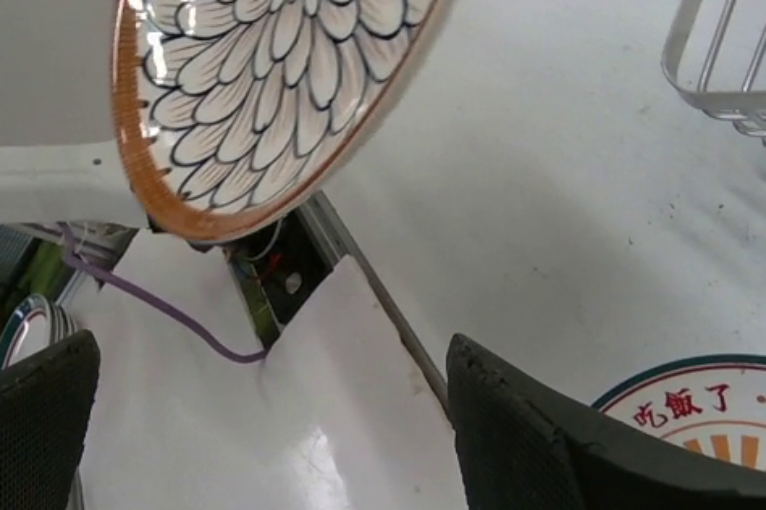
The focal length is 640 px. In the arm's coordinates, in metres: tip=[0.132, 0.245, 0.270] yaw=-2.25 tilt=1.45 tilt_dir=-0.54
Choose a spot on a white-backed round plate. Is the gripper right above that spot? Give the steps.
White-backed round plate: at (740, 410)
Going straight down, the gripper lands at: (676, 483)
Offset right in the image ≈ 0.036 m
Offset up in the image ≈ 0.027 m
Image right, in the arm's axes = (cos(yaw), sin(yaw)) = (cos(-2.25), sin(-2.25)) = (-0.628, -0.778)
Image up, in the arm's axes = (-sin(yaw), cos(yaw)) = (0.778, -0.628)
Move = offset right × image right + offset up × image up = 0.036 × (-0.628, -0.778) + 0.027 × (0.778, -0.628) = (-0.002, -0.045) m
Goal = tip + move = (0.132, 0.245) + (-0.002, -0.045) = (0.130, 0.200) m
Distance to move = √((-0.002)² + (-0.045)²) = 0.045 m
Lined up (within 0.02 m)? 0.045 ≥ 0.02, so no
